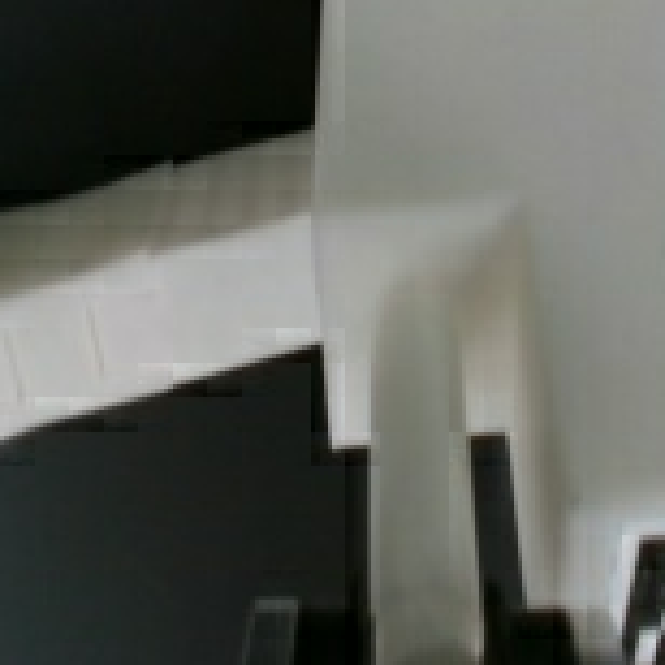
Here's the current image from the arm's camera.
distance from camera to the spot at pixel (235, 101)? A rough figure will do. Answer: From where the picture was taken, the spot at pixel (235, 101) is about 18 cm away.
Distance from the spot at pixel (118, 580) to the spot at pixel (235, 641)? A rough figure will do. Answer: The estimated distance from the spot at pixel (118, 580) to the spot at pixel (235, 641) is 4 cm.
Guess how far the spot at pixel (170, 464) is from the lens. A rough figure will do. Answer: The depth of the spot at pixel (170, 464) is 22 cm.
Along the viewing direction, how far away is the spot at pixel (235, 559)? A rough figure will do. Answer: The spot at pixel (235, 559) has a depth from the camera of 23 cm.
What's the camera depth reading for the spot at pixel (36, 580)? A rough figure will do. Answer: From the lens, the spot at pixel (36, 580) is about 23 cm away.
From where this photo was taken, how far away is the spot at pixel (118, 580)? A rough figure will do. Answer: The spot at pixel (118, 580) appears at a camera distance of 23 cm.
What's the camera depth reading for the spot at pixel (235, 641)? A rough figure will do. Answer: From the viewpoint of this photo, the spot at pixel (235, 641) is 24 cm away.
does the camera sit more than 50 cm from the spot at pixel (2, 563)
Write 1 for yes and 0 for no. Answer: 0
